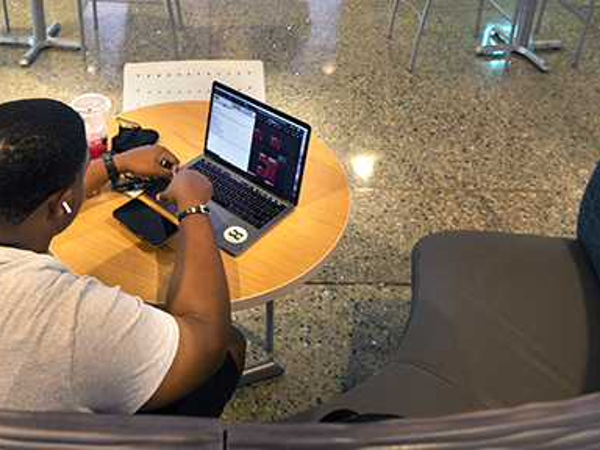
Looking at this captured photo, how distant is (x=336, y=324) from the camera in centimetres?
253

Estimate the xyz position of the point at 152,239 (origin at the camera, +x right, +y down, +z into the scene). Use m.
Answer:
(-0.34, 0.03, 1.75)

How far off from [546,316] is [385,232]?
1.05 m

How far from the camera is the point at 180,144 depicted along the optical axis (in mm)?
2153

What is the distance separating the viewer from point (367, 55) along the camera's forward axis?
430 cm

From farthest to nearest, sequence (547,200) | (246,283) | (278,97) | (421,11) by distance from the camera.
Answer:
1. (421,11)
2. (278,97)
3. (547,200)
4. (246,283)

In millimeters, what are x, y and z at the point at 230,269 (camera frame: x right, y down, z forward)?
(-158, 100, 1739)

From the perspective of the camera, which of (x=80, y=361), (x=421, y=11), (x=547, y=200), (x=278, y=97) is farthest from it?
(x=421, y=11)

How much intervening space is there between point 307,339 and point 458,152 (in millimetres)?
1382

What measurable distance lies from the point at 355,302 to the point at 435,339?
725 millimetres

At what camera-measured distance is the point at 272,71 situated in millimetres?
4081

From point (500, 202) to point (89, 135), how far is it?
1.77 m

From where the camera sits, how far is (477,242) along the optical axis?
7.12 feet

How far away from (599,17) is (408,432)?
4.81 m

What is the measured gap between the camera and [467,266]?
6.89 ft

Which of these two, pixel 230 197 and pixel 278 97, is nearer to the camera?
pixel 230 197

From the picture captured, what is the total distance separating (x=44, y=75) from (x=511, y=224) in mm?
2394

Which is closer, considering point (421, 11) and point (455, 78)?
point (455, 78)

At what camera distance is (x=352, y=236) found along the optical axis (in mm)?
2926

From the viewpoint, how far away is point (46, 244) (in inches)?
51.3

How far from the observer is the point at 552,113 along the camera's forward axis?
3808 mm

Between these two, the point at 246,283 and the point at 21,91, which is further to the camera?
the point at 21,91

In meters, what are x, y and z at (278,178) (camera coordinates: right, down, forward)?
(-0.05, -0.11, 1.89)
